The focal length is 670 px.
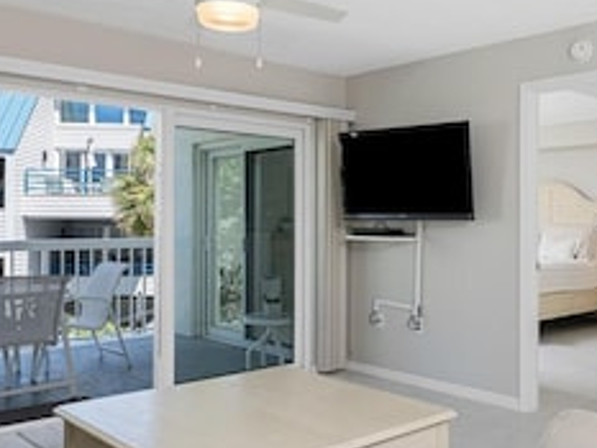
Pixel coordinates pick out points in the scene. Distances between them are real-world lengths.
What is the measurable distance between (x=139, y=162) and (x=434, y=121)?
369 centimetres

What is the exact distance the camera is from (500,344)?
13.8ft

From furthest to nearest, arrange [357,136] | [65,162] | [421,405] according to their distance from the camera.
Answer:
[65,162] → [357,136] → [421,405]

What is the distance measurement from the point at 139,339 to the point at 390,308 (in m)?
2.41

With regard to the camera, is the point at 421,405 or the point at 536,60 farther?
the point at 536,60

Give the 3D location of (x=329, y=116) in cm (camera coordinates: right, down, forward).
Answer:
(27, -82, 512)

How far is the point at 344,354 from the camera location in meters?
5.29

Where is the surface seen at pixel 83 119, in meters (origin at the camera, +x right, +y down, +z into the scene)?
(-2.72, -1.37, 9.27)

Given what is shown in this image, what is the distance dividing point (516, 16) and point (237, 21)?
1.85 m

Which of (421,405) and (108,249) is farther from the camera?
(108,249)

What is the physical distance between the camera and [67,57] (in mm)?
4055

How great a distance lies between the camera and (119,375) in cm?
508

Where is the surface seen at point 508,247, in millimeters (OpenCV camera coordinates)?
(1365, 149, 4162)

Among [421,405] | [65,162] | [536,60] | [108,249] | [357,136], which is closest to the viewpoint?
[421,405]

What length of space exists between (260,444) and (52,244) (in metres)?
3.81

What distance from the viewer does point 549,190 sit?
786 centimetres

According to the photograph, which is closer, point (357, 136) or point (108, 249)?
point (357, 136)

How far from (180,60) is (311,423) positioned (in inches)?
111

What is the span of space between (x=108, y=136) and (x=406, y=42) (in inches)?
233

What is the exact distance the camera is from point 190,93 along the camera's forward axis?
4376 millimetres

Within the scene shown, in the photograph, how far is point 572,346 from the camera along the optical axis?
5.96m

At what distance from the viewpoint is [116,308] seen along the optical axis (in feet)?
18.6

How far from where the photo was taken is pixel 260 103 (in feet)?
15.3
